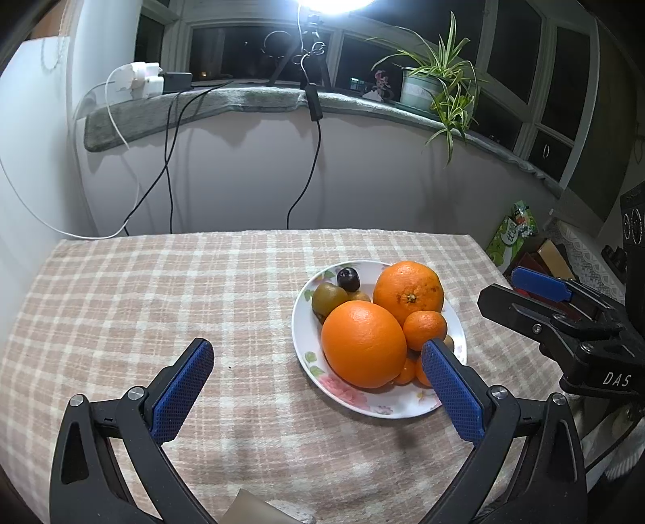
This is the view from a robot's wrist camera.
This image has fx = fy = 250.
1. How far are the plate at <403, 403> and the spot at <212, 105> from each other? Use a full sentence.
Between the plate at <403, 403> and the spot at <212, 105>, the distance is 46.8 cm.
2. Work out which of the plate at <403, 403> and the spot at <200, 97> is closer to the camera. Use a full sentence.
When the plate at <403, 403> and the spot at <200, 97> are compared by distance to the camera, the closer is the plate at <403, 403>.
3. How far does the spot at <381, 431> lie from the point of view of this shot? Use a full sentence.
The z-distance from the camera to the spot at <381, 431> is 16.8 cm.
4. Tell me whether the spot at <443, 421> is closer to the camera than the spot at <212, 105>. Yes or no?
yes
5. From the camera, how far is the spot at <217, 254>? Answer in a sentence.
The camera's distance to the spot at <217, 254> comes out to 30.0 cm.
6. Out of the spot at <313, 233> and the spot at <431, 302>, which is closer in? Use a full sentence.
For the spot at <313, 233> versus the spot at <431, 302>, closer to the camera is the spot at <431, 302>.
